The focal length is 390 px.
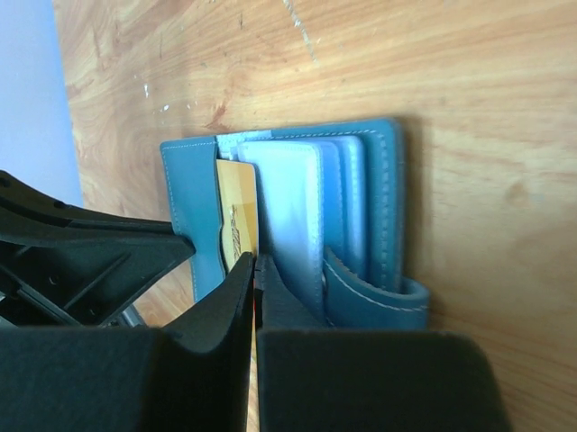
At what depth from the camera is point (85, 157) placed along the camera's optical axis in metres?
0.57

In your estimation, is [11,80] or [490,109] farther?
[11,80]

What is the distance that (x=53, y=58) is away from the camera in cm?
64.0

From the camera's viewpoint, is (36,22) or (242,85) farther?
(36,22)

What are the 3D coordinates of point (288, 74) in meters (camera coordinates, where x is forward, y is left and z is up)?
(0.133, 0.000, 0.049)

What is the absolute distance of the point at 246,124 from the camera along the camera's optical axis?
0.16 m

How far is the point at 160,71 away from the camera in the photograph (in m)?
0.24

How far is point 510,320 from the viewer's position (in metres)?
0.08

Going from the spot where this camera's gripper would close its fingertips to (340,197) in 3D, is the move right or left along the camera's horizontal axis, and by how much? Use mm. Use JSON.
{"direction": "right", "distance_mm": 26}

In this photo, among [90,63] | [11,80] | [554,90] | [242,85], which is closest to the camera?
[554,90]

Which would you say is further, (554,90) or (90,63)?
(90,63)

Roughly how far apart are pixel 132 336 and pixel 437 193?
3.11 inches

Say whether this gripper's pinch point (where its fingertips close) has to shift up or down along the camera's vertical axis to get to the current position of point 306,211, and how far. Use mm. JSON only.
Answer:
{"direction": "up", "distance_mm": 20}

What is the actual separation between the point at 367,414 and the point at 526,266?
65 millimetres

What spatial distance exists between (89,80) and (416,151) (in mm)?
458

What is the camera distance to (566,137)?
2.77 inches

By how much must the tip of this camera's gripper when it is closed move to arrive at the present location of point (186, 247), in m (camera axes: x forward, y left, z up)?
(0.068, 0.046, 0.001)

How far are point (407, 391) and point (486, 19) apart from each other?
7.7 centimetres

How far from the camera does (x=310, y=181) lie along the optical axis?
111mm

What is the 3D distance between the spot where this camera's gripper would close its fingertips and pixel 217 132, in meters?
0.07

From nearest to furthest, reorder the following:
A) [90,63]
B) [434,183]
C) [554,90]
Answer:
[554,90]
[434,183]
[90,63]

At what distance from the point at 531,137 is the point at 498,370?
0.168 ft

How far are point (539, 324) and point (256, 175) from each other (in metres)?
0.09

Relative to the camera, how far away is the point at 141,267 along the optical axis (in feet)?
0.73

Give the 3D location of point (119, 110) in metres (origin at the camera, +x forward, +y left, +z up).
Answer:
(0.342, 0.153, 0.096)

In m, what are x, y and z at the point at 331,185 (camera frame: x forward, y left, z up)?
(0.108, -0.012, 0.008)

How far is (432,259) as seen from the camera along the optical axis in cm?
9.8
